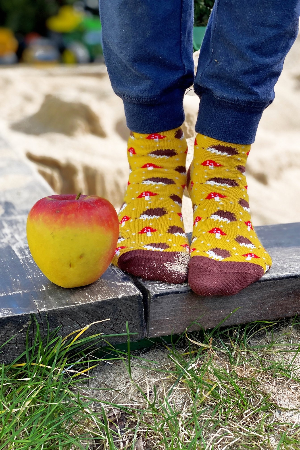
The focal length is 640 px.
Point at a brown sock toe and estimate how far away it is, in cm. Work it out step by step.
Position in the image: (221, 276)
Edge pixels: (188, 276), (263, 274)
Apparent size = √((263 - 188)² + (276 - 274)²) = 75 px
True size ≈ 6.6 cm
Depth = focal length · true size / apparent size = 640 · 6.6 / 75 = 56.3 cm
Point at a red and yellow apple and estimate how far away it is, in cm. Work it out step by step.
Position in the image: (73, 238)
Edge pixels: (71, 194), (74, 286)
Apparent size = √((74 - 71)² + (286 - 194)²) = 92 px
True size ≈ 7.7 cm
Depth = focal length · true size / apparent size = 640 · 7.7 / 92 = 53.6 cm
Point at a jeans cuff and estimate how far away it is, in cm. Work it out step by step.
Position in the image: (227, 120)
Edge pixels: (198, 113), (257, 128)
Apparent size = √((257 - 198)² + (128 - 113)²) = 61 px
True size ≈ 5.7 cm
Depth = focal length · true size / apparent size = 640 · 5.7 / 61 = 59.8 cm
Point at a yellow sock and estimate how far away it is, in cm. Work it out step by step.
Position in the image: (222, 220)
Edge pixels: (215, 139), (229, 294)
Apparent size = √((229 - 215)² + (294 - 139)²) = 156 px
True size ≈ 14.9 cm
Depth = focal length · true size / apparent size = 640 · 14.9 / 156 = 61.1 cm
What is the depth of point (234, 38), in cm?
55.9
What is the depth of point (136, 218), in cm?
62.8
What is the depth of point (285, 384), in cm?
56.2
